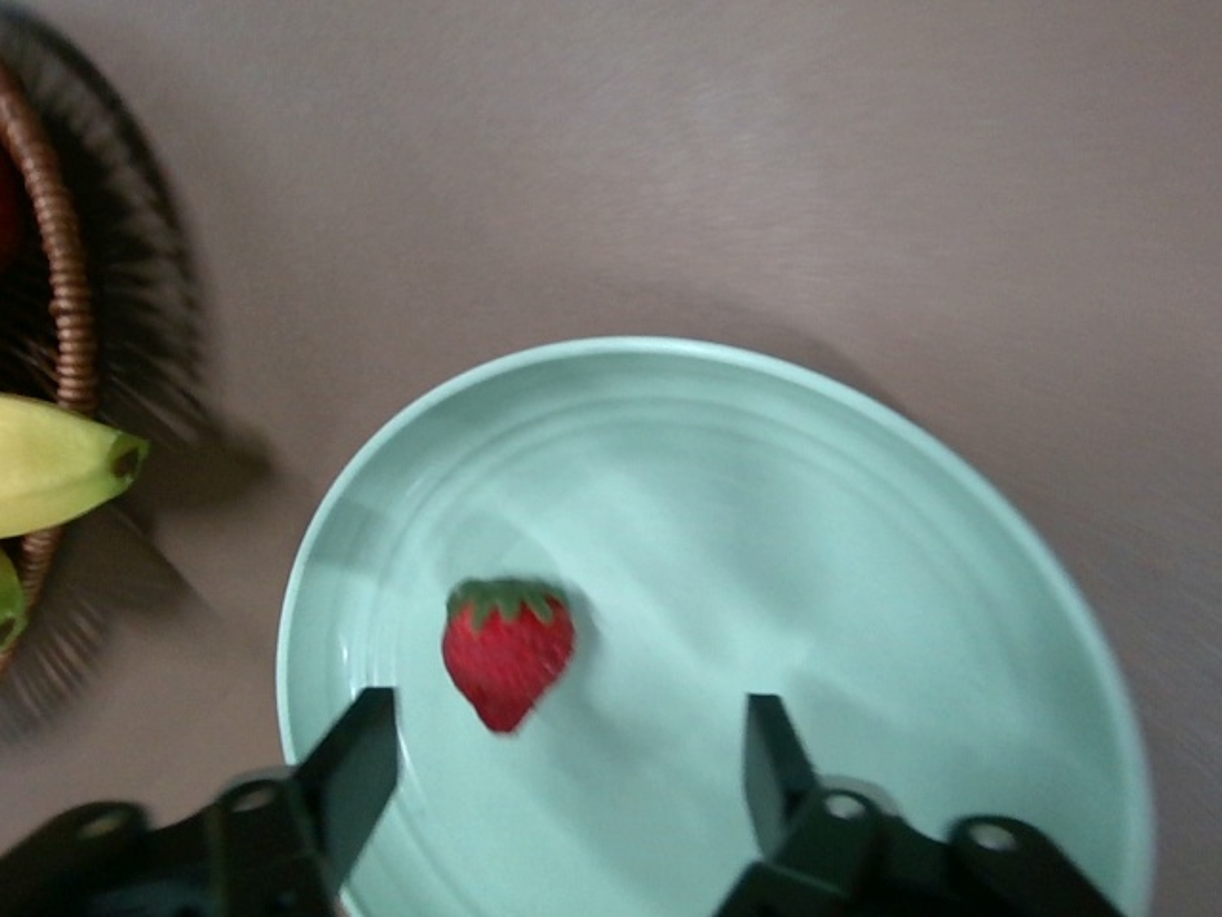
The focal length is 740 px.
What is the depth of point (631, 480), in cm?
17.8
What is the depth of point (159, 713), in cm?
25.2
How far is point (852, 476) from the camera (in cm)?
15.8
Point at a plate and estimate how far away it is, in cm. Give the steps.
Pixel: (802, 554)
Opposite edges: (279, 627), (1098, 627)
Apparent size = 1098 − 279 = 819 px
True size ≈ 18.3 cm
Distance = focal length × true size / apparent size = 740 × 18.3 / 819 = 16.5 cm
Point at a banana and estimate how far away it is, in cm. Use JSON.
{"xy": [58, 465], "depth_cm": 16.4}
